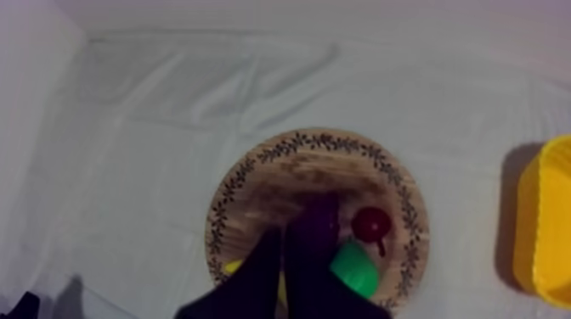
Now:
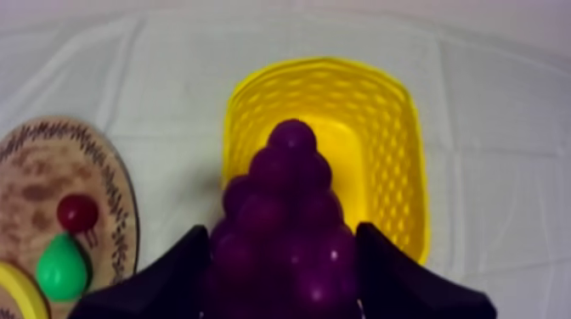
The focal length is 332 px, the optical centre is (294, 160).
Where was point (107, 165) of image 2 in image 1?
[403, 186]
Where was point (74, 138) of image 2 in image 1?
[366, 156]
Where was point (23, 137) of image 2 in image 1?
[297, 143]
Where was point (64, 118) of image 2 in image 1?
[350, 135]
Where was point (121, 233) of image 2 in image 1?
[414, 246]
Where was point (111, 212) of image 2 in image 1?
[406, 227]
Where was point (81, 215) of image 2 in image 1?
[382, 227]
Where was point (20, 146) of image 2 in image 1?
[293, 151]
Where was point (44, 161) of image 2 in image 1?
[324, 171]
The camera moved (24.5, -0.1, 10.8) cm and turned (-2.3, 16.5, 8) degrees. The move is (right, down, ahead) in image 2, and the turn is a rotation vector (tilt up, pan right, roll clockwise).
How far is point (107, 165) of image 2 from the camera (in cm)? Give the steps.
Same point in image 1: (403, 186)
Lens distortion: too large to triangulate
Depth by eye ≈ 34.8 cm
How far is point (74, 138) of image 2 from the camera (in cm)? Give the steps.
Same point in image 1: (366, 156)
Lens distortion: too large to triangulate
Depth by eye ≈ 35.3 cm
